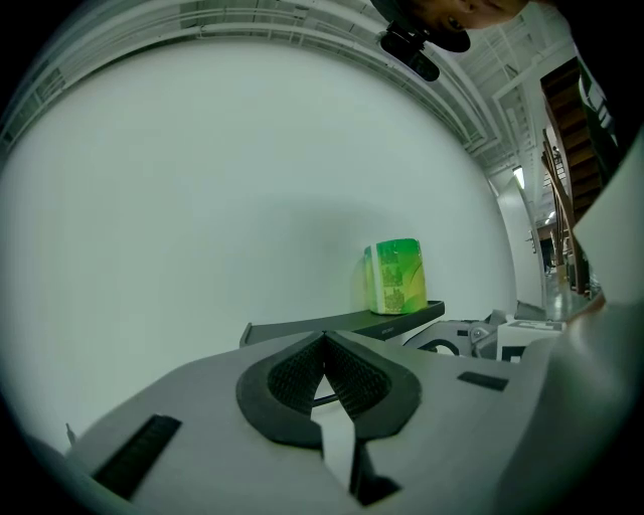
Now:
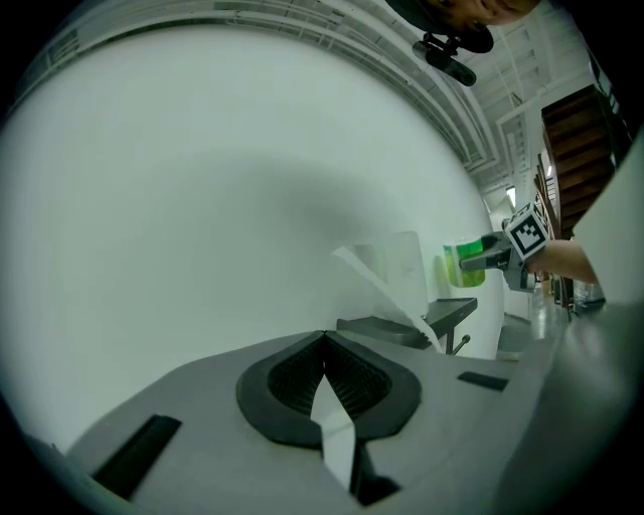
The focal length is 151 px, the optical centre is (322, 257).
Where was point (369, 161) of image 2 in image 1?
[308, 157]
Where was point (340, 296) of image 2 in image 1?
[253, 303]
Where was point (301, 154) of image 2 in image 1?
[223, 171]
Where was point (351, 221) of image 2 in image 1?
[270, 228]
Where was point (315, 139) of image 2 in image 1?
[242, 150]
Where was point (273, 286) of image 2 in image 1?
[192, 294]
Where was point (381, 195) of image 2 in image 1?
[318, 192]
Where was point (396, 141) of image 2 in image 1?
[358, 128]
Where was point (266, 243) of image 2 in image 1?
[186, 260]
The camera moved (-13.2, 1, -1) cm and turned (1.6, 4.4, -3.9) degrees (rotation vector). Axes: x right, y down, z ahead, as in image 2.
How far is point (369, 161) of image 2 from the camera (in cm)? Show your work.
Same point in image 1: (308, 157)
Lens distortion: too large to triangulate
Depth ≈ 27.5 cm
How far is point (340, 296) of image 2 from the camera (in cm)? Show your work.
Same point in image 1: (253, 303)
Lens distortion: small
Without the rotation = (253, 303) rotated by (-1.6, -4.4, 3.9) degrees = (234, 304)
Shift in x = 234 - 340 = -106 px
Pixels from centre = 234 - 322 = -88 px
Depth = (focal length * move right - pixels from centre * move ahead) / shift = (151 * (-13.2) - (-88) * (-1)) / (-106) = (-1993.2 - 88) / (-106) = -2081.2 / (-106) = 19.6 cm
